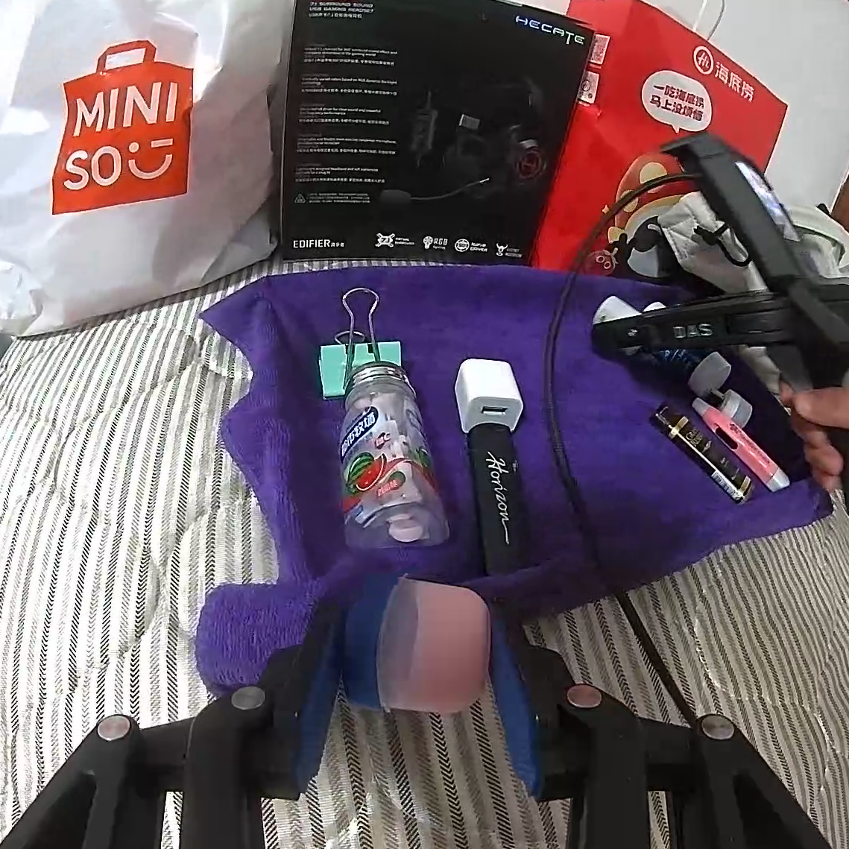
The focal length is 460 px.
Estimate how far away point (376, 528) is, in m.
0.17
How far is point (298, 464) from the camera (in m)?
0.17
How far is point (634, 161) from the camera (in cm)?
26.1
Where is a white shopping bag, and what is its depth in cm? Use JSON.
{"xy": [124, 180], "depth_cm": 17.3}
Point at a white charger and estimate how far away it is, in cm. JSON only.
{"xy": [485, 387], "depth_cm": 21.0}
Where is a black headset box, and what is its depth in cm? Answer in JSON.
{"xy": [431, 102], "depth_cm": 23.1}
